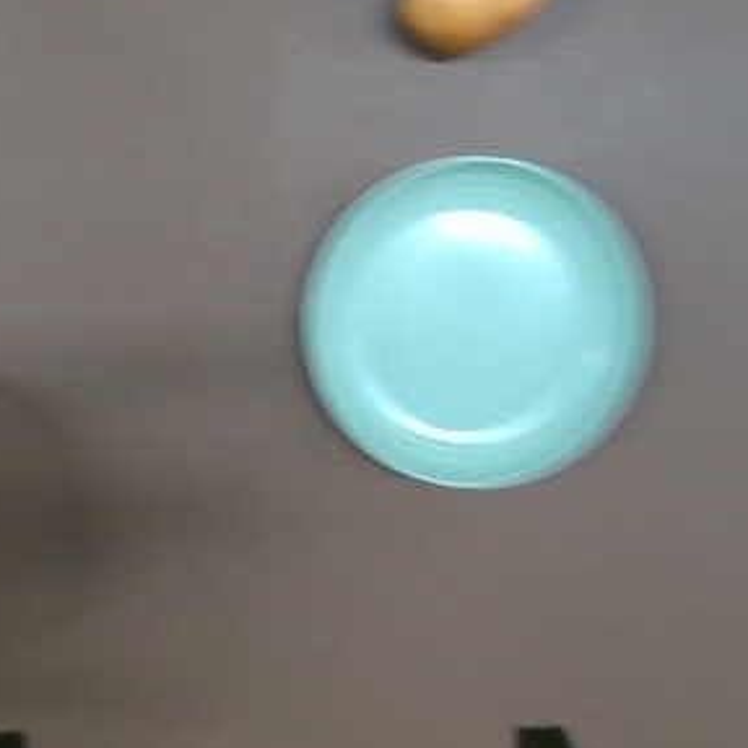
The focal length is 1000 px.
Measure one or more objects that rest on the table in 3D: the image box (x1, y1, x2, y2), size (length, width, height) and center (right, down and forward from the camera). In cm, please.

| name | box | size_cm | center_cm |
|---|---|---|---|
| turquoise plate | [301, 156, 652, 488] | [20.3, 19.5, 2.2] | [6.1, -2.9, 61.3] |

